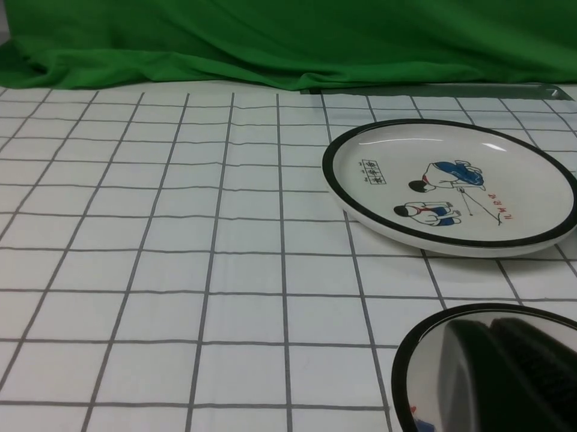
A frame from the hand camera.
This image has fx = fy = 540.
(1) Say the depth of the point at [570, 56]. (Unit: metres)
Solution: 0.618m
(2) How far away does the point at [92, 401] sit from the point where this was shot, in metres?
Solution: 0.260m
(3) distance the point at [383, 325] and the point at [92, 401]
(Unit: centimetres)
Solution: 16.0cm
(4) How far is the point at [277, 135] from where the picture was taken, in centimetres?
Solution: 50.6cm
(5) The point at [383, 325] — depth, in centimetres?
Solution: 31.1cm
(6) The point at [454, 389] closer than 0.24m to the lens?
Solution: yes
